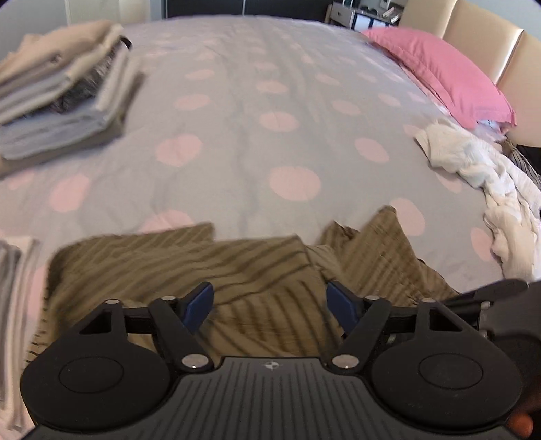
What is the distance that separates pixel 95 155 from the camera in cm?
33.0

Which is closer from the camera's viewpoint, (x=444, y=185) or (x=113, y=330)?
(x=113, y=330)

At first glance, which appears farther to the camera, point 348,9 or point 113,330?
point 348,9

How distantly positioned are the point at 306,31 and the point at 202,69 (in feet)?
2.208

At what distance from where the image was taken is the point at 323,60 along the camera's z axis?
0.685 metres

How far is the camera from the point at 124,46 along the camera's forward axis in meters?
0.394

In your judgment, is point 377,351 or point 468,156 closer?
point 377,351

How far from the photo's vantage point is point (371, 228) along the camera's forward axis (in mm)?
304

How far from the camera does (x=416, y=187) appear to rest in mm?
398

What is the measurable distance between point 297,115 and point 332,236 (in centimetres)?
26.9

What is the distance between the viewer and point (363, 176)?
0.388 meters

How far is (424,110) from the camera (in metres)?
0.618

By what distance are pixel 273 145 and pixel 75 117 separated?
1.025 ft

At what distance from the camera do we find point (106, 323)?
0.079 metres

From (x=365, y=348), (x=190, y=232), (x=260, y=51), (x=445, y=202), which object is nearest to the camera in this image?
(x=365, y=348)

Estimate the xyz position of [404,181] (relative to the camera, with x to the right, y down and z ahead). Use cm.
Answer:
(22.9, -6.6, 40.0)

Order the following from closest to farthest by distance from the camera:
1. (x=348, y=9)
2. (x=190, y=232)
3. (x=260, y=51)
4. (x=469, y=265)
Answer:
1. (x=190, y=232)
2. (x=469, y=265)
3. (x=260, y=51)
4. (x=348, y=9)

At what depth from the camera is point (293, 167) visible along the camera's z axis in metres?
0.371

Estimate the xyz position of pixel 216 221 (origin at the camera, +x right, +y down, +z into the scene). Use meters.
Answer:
(-0.063, 0.001, 0.298)

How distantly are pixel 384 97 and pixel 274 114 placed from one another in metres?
0.366

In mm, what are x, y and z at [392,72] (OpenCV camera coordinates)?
(445, -543, 766)

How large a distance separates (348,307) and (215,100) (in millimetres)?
456

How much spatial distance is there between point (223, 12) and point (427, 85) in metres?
1.696
